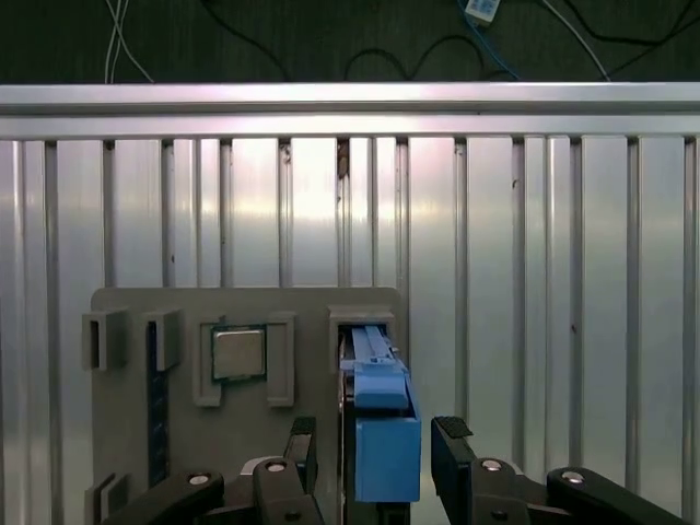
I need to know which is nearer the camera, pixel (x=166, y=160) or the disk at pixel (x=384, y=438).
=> disk at pixel (x=384, y=438)
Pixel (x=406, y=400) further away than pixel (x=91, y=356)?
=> No
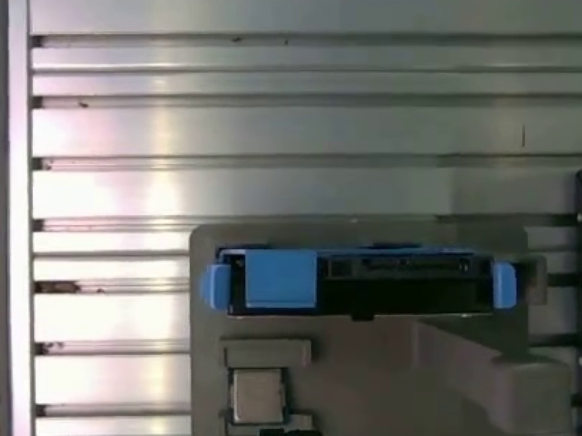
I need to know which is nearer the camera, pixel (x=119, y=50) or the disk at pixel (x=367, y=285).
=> disk at pixel (x=367, y=285)
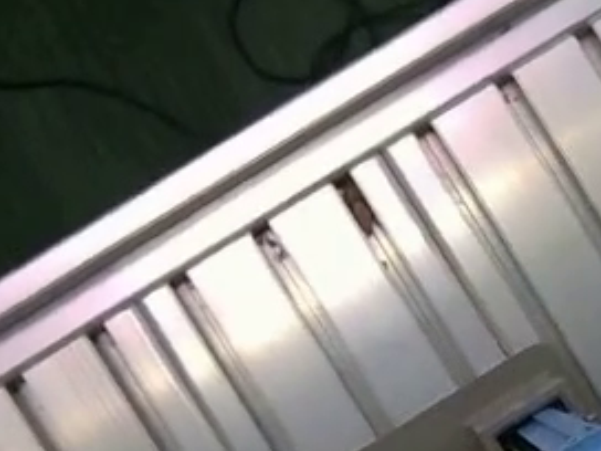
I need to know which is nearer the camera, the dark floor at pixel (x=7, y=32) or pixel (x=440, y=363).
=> pixel (x=440, y=363)
